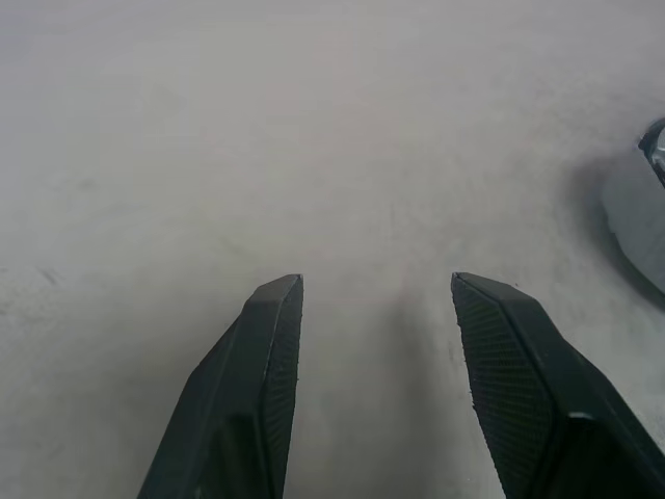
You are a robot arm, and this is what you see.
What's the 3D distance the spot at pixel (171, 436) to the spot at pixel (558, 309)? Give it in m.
0.118 meters.
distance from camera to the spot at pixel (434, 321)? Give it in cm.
12.6 centimeters.
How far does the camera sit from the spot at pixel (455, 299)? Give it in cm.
10.5 centimeters.
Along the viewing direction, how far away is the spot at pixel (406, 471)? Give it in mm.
95 millimeters.
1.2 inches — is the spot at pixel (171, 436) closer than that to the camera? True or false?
False.
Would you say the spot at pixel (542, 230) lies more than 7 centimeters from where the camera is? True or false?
True.
